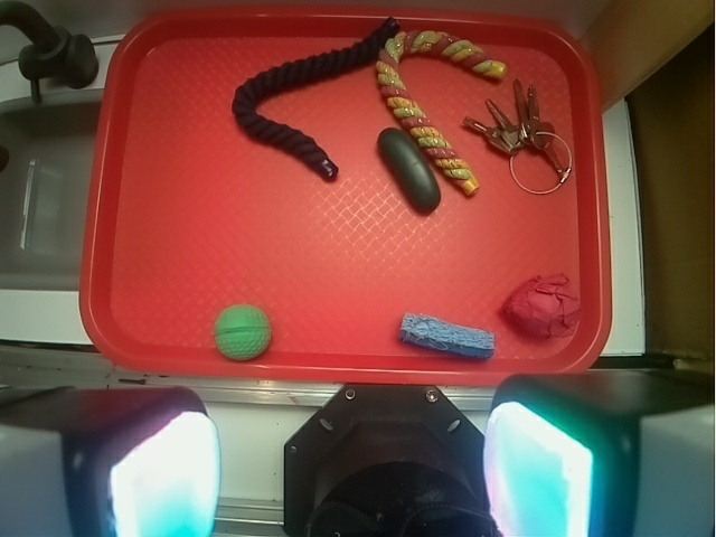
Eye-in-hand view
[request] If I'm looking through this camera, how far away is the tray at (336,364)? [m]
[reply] 0.266 m
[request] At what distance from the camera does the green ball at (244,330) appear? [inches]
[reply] 9.9 in
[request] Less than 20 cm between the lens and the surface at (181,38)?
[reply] Nope
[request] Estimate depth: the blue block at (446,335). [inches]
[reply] 10.1 in
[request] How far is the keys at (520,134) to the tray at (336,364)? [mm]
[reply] 230 mm
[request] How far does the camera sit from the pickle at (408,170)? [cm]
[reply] 27.5 cm
